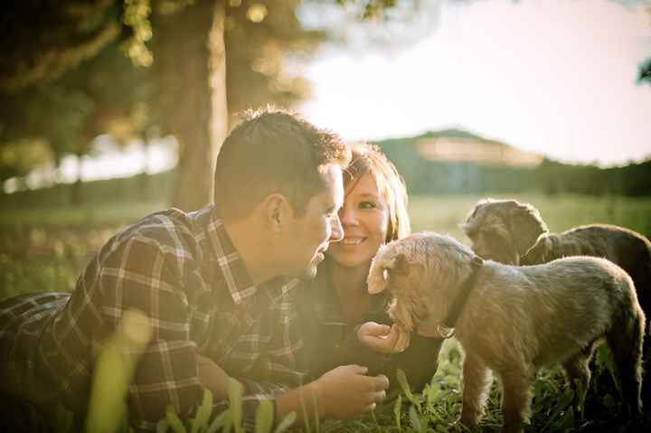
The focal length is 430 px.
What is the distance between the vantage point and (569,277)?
320 cm

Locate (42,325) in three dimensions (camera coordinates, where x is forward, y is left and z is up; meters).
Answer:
(3.06, 2.00, -0.77)

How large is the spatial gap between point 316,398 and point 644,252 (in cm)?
368

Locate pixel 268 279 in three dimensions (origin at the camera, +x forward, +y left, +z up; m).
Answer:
(3.43, 0.45, -0.50)

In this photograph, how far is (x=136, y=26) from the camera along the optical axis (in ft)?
24.0

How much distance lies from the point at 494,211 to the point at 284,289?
2.34 meters

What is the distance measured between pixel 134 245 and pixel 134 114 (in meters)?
32.4

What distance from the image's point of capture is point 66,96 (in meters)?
23.2

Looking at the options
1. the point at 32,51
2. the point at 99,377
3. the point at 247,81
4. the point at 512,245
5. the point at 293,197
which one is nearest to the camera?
the point at 99,377

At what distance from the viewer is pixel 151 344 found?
239cm

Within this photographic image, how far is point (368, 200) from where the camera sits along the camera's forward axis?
4332 millimetres

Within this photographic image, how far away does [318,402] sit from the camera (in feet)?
9.52

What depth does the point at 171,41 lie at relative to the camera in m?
12.9

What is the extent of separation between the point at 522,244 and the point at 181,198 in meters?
6.68

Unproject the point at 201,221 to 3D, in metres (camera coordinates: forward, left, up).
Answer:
(3.10, 0.89, -0.04)

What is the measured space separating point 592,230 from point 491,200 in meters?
1.05

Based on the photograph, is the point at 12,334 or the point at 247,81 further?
the point at 247,81

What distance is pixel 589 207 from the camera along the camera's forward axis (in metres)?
12.1

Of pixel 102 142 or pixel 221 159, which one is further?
pixel 102 142

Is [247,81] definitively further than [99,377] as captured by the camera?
Yes

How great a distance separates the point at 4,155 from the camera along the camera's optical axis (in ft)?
95.2

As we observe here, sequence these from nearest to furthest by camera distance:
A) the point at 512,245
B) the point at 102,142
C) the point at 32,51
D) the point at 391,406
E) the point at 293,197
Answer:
the point at 293,197
the point at 391,406
the point at 512,245
the point at 32,51
the point at 102,142

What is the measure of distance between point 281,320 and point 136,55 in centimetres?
700
